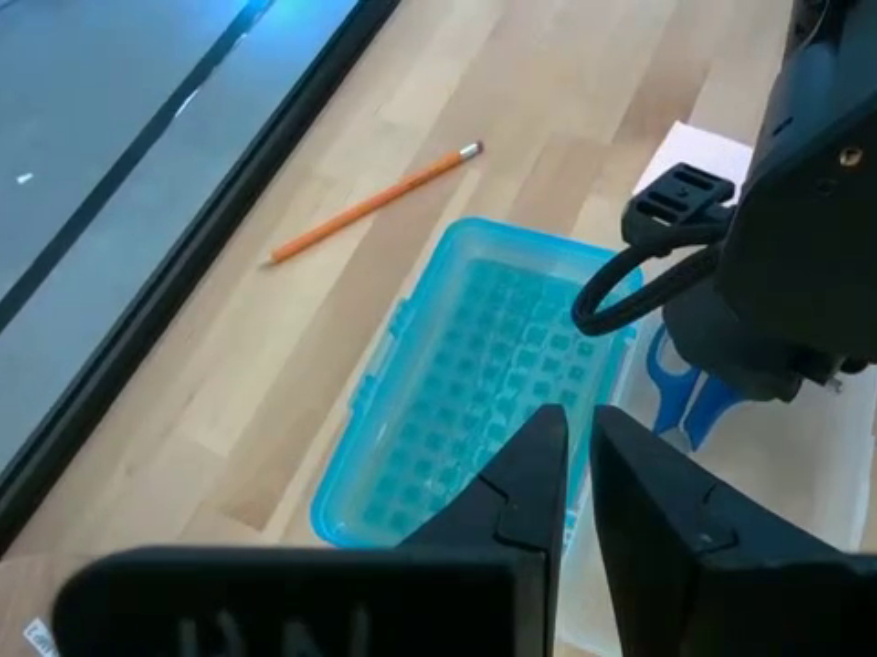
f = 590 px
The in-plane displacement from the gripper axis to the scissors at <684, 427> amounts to 7.5 centimetres right and 10.0 centimetres down.
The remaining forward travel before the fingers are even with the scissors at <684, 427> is 18.6 centimetres.
